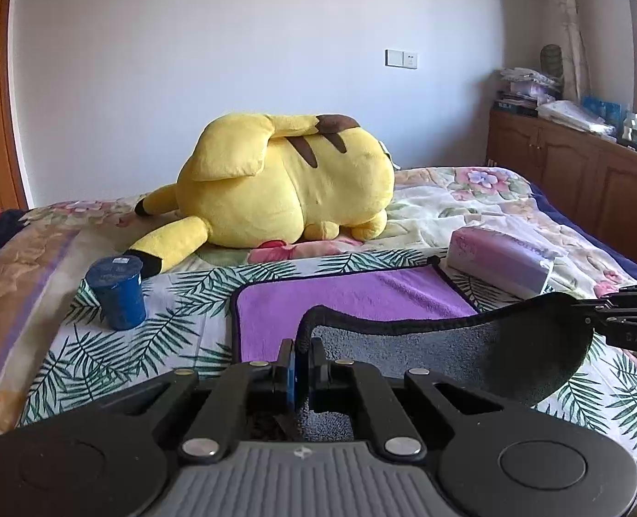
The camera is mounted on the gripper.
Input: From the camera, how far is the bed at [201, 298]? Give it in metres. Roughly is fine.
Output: 0.37 m
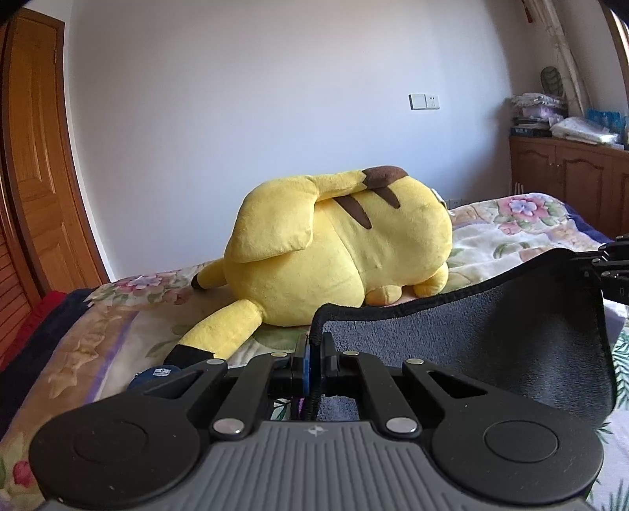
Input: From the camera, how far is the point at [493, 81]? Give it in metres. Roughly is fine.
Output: 1.14 m
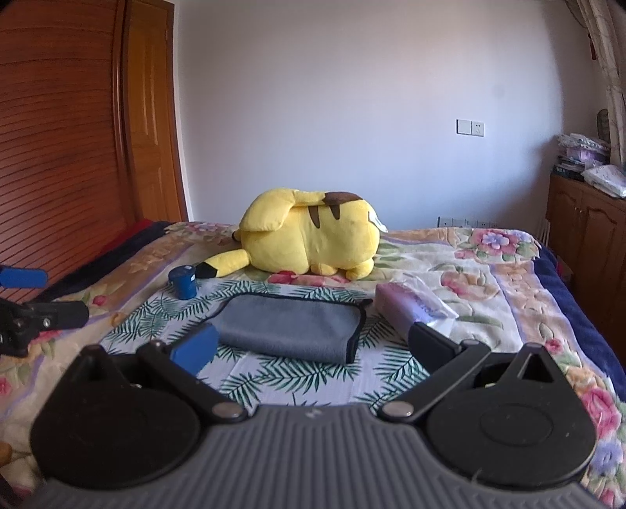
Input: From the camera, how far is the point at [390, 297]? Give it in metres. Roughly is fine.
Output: 0.50 m
